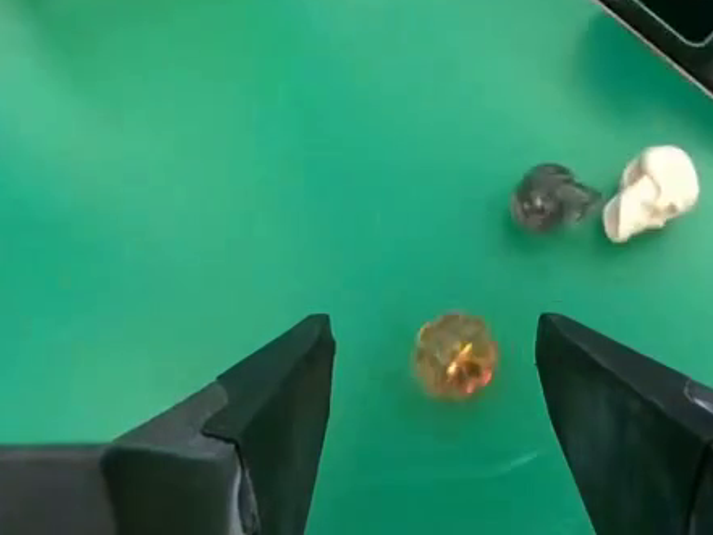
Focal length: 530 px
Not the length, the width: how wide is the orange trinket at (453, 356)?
approx. 2.3 cm
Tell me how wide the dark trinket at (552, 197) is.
approx. 2.1 cm
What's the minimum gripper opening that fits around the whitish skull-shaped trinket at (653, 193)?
approx. 2.1 cm
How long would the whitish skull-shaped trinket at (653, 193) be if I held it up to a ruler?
approx. 3.2 cm
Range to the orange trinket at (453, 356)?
approx. 14.3 cm
